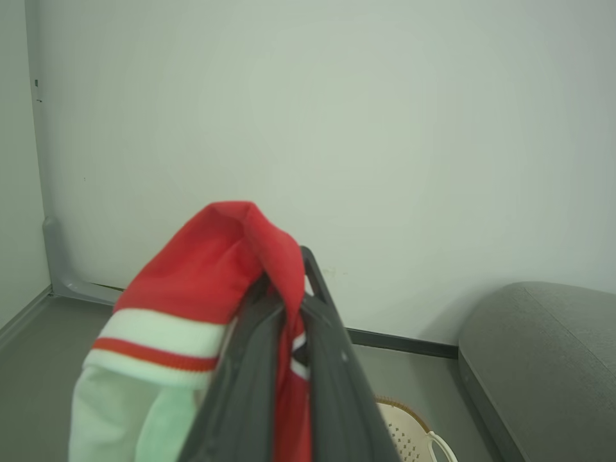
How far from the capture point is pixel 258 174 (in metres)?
0.626

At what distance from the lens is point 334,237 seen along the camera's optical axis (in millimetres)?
700

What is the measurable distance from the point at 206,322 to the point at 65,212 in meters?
0.742

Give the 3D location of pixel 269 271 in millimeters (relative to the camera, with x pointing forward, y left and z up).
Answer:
(80, 10, -11)

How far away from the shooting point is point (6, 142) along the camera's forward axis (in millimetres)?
458

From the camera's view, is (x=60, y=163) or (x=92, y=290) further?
(x=92, y=290)

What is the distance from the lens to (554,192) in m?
0.677

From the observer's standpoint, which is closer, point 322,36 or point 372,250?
point 322,36

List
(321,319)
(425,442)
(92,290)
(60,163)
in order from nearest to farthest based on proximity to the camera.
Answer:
(321,319), (425,442), (60,163), (92,290)

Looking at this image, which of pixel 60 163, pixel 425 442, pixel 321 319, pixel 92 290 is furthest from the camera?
pixel 92 290

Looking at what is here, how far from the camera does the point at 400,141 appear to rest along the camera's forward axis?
0.617 m

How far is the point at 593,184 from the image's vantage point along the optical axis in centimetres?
67.2

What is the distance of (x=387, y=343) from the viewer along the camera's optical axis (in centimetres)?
84.1

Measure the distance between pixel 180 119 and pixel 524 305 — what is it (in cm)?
78.2

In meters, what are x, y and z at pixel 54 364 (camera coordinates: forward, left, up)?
(0.550, 0.501, -0.263)

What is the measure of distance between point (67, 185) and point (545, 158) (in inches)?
38.60

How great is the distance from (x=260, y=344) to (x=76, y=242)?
782mm

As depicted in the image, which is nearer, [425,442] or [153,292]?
[153,292]

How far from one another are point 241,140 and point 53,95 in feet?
1.163

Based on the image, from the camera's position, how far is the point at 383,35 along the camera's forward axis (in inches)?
21.07

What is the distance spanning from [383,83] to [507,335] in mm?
564

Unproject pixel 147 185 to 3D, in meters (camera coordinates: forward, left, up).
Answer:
(0.617, 0.330, 0.095)

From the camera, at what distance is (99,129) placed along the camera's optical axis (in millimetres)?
564
